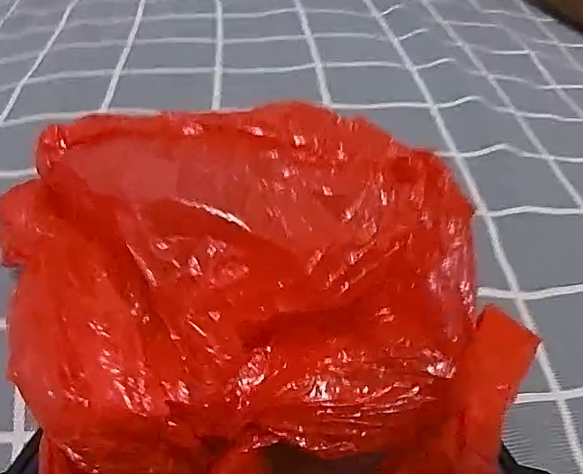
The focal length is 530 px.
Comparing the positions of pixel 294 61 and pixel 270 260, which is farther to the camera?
pixel 294 61

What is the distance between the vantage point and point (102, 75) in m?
0.243

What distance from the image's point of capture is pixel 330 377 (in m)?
0.072

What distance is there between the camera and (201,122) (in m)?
0.091

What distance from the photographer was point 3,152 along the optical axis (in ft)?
0.644

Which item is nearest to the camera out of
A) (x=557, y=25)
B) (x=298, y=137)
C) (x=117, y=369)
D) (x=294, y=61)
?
(x=117, y=369)

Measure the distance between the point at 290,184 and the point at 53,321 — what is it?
0.141 ft

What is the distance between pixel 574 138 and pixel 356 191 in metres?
0.208

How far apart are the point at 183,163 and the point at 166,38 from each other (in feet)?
0.736

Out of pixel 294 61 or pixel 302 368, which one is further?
pixel 294 61

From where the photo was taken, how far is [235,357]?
0.071 metres

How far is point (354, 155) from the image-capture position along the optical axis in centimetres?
9.0

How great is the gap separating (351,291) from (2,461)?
0.100 m

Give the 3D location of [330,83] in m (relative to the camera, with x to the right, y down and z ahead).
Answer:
(0.019, -0.074, 0.246)

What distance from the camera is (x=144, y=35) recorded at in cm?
27.9

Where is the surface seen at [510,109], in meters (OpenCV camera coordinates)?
(0.112, -0.067, 0.248)

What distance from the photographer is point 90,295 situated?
77 millimetres
